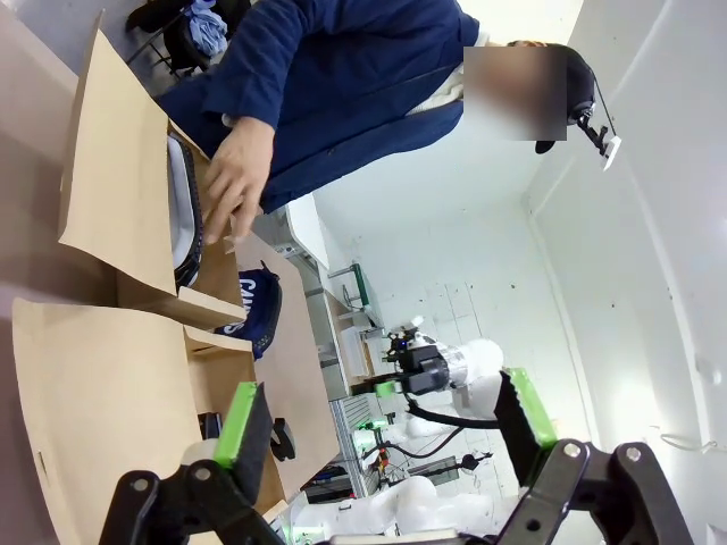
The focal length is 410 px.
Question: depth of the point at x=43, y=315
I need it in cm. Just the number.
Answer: 22.8

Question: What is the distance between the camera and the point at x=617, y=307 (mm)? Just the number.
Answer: 2463

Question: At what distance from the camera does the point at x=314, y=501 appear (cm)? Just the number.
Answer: 218.7

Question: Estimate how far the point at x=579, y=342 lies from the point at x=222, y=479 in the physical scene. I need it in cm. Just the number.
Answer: 353.0

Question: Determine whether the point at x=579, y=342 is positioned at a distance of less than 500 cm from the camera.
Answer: Yes

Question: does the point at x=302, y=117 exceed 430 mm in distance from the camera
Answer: Yes

